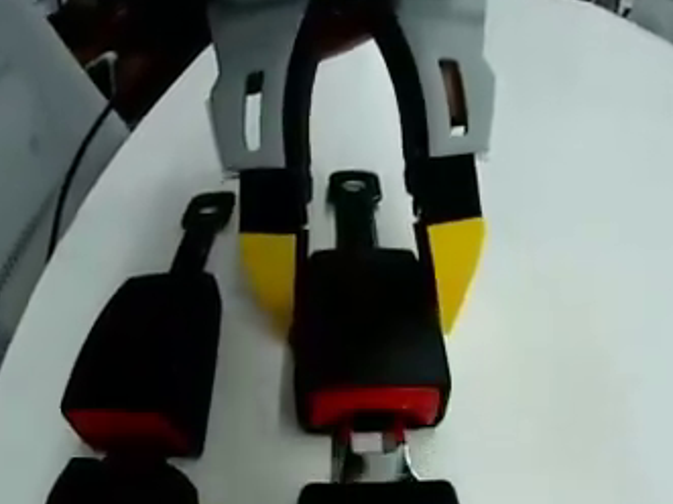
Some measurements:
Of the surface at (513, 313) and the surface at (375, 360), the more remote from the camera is the surface at (513, 313).
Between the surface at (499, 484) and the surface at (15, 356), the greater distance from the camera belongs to the surface at (15, 356).
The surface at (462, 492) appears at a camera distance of thirteen centimetres.
